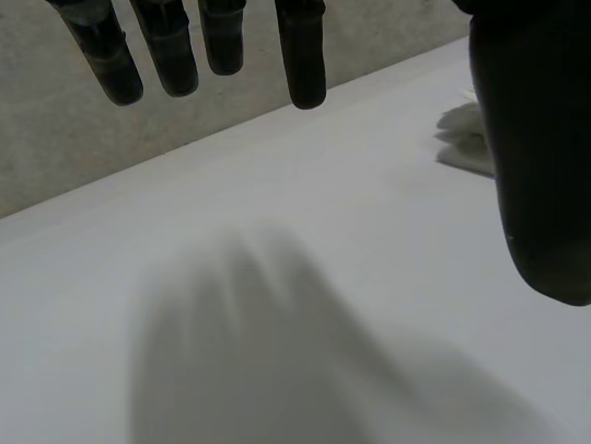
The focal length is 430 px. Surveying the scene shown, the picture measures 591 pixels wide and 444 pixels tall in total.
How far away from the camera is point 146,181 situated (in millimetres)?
531

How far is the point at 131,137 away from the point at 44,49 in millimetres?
142

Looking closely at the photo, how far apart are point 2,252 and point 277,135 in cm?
32.7

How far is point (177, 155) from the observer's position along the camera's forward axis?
1.925ft

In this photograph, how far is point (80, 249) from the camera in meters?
0.41

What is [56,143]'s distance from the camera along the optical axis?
560 mm

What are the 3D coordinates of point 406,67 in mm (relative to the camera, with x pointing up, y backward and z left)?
(235, -641, -169)

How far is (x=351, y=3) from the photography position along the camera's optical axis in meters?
0.64

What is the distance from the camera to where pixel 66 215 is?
0.51 meters

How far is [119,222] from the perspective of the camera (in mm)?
442

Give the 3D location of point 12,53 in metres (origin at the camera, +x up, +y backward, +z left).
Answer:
(0.202, -0.512, 0.338)

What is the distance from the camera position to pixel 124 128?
58.3 cm

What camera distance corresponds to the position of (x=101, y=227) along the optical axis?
1.450 feet

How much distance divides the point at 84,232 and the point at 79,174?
6.86 inches

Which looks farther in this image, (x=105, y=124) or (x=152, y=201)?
(x=105, y=124)

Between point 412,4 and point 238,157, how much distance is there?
0.41m

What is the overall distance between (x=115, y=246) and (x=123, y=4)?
327 mm

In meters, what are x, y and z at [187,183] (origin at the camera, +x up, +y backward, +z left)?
(0.043, -0.478, 0.119)

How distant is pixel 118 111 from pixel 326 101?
281 millimetres

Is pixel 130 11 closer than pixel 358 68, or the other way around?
pixel 130 11
